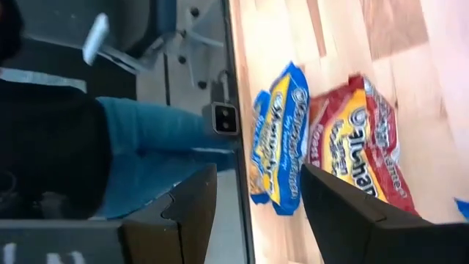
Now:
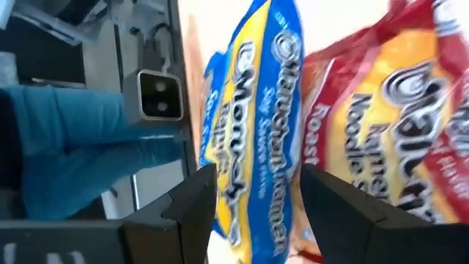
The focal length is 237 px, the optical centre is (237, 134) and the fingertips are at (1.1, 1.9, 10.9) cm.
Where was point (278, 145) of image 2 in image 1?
[293, 145]
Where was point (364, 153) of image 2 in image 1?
[337, 148]
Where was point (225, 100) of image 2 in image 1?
[267, 122]
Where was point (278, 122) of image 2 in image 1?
[293, 133]
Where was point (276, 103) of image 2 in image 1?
[293, 124]
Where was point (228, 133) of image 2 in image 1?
[268, 138]
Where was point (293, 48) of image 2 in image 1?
[303, 96]
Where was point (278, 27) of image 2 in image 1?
[295, 86]
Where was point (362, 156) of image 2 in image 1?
[337, 150]
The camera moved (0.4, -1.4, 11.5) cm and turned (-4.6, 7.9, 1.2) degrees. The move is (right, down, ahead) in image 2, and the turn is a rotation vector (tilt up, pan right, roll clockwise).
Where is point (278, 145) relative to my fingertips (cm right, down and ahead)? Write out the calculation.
Same point in image 1: (293, 145)
Lens distortion: small
Corrected for the turn = (293, 145) rotated by (4.6, -7.9, -1.2) degrees = (259, 125)
Disparity in y = 125 - 145 = -20 px
Pixels from centre = 125 - 134 = -9 px
Depth = (focal length · move down - pixels from centre · move ahead) / disparity = (237 · (-1.4) - (-9) · 11.5) / (-20) = (-331.8 - (-103.5)) / (-20) = -228.3 / (-20) = 11.4 cm
Right of the camera = (x - centre x) · depth / focal length = (278 - 237) · 11.4 / 237 = 2.0 cm
Down from the camera = (y - centre y) · depth / focal length = (145 - 134) · 11.4 / 237 = 0.5 cm
Offset = (right, down, depth) - fingertips = (2.0, 0.5, 11.4) - (1.1, 1.9, 10.9) = (0.9, -1.4, 0.5) cm
If I closed now, would that point be between the fingertips? maybe
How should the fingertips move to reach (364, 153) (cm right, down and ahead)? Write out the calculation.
Same point in image 1: (337, 148)
Lens distortion: small
Corrected for the turn = (337, 148) rotated by (4.6, -7.9, -1.2) degrees = (300, 127)
Disparity in x = 300 - 364 = -64 px
Pixels from centre = 300 - 237 = 63 px
Depth = (focal length · move right - pixels from centre · move ahead) / disparity = (237 · 0.4 - 63 · 11.5) / (-64) = (94.8 - 724.5) / (-64) = -629.7 / (-64) = 9.8 cm
Right of the camera = (x - centre x) · depth / focal length = (364 - 237) · 9.8 / 237 = 5.3 cm
Down from the camera = (y - centre y) · depth / focal length = (153 - 134) · 9.8 / 237 = 0.8 cm
Offset = (right, down, depth) - fingertips = (5.3, 0.8, 9.8) - (1.1, 1.9, 10.9) = (4.2, -1.1, -1.1) cm
If I closed now, would that point be between the fingertips? maybe
